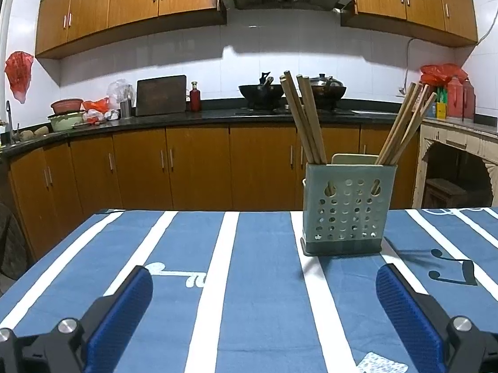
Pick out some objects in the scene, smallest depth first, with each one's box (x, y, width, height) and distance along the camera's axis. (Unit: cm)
- wooden cabinet: [113, 128, 59, 82]; 156.0 cm
- wooden cabinet: [70, 135, 52, 84]; 156.0 cm
- wooden cabinet: [166, 127, 66, 84]; 157.1 cm
- wooden cabinet: [230, 125, 66, 86]; 158.5 cm
- red bottle: [189, 81, 12, 31]; 192.4 cm

